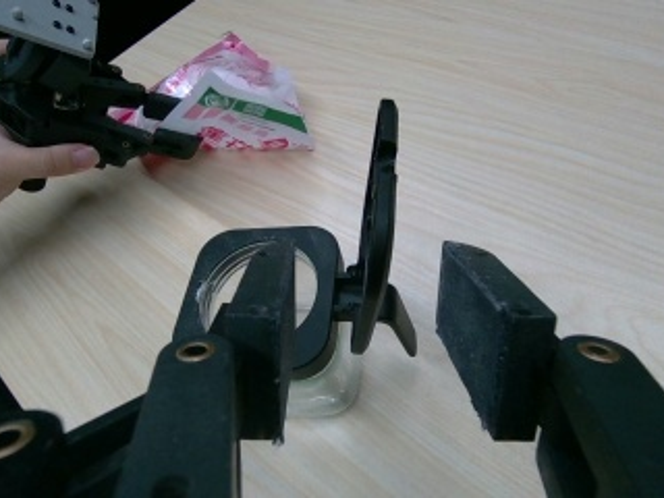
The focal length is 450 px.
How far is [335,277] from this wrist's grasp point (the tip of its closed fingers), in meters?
0.090

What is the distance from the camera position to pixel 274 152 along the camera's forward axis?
38.2 centimetres

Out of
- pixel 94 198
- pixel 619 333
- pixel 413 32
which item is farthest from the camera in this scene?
pixel 413 32

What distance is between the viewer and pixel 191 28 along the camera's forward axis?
1.776 feet

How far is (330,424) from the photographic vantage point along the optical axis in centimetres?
24.6

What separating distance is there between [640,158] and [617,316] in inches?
4.89

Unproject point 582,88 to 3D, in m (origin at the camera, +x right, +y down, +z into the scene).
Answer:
(0.196, -0.126, 0.352)

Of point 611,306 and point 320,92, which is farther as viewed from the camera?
point 320,92

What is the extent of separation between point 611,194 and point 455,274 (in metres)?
0.255

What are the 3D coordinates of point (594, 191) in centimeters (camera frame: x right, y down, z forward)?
(17.3, -3.8, 29.6)

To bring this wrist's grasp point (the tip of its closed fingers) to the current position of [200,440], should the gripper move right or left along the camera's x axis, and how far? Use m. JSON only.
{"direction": "left", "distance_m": 0.024}

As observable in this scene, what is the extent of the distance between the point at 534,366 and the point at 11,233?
0.451m

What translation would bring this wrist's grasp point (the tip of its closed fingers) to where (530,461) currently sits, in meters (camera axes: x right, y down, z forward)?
(0.088, 0.095, 0.105)

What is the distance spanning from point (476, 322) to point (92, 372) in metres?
0.290

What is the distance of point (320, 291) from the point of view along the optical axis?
200 millimetres

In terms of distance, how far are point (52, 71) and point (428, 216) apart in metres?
0.259

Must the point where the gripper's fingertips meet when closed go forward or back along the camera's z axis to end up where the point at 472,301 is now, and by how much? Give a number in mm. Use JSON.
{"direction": "back", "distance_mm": 27}

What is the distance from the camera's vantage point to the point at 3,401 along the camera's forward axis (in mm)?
403

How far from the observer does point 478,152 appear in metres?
0.335

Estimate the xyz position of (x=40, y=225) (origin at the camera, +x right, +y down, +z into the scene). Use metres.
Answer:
(-0.257, -0.021, 0.392)

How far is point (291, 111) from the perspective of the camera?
1.175ft

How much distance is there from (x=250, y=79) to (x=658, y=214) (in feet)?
0.989

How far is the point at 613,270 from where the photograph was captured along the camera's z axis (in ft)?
0.863

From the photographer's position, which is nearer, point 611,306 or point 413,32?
point 611,306

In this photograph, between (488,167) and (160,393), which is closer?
(160,393)

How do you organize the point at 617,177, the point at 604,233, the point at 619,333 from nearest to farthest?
1. the point at 619,333
2. the point at 604,233
3. the point at 617,177

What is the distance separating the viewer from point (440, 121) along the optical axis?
363 millimetres
